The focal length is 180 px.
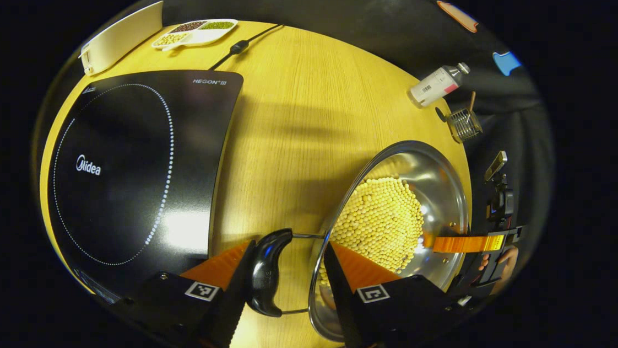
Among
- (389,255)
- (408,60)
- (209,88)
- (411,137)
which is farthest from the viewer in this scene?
(408,60)

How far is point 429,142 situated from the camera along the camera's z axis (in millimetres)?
296

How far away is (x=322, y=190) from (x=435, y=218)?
0.200 meters

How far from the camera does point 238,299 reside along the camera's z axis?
0.071 meters

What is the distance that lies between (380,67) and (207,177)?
1.431ft

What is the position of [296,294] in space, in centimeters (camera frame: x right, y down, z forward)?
(-1.0, 14.9, 14.9)

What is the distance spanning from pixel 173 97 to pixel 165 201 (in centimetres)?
10.4

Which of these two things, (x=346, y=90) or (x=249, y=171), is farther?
(x=346, y=90)

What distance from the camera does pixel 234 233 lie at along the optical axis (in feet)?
0.475

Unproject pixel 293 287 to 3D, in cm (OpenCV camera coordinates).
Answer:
(-1.3, 13.7, 15.1)

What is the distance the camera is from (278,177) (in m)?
0.174

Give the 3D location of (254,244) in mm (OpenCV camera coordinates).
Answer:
(-43, 66, 128)

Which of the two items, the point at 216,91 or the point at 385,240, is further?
the point at 385,240

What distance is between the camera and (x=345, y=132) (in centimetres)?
21.9

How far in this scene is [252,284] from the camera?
0.094 meters

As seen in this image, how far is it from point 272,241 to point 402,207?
0.603 feet

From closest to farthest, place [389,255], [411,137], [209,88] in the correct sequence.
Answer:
[209,88]
[389,255]
[411,137]

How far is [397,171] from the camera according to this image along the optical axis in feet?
0.688

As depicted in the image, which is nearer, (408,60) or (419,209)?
(419,209)

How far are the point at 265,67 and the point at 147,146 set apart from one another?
20.2 centimetres

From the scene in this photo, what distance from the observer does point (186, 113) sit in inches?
4.43

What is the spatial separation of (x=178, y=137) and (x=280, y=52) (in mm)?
240

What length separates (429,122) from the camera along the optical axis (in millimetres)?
324
